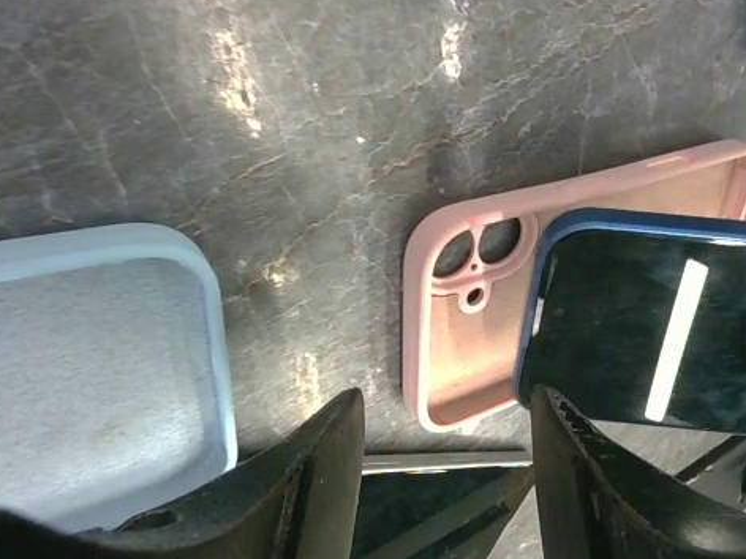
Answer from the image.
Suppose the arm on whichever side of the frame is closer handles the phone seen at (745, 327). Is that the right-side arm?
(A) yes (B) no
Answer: (A)
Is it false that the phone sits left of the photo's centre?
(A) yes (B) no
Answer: (A)
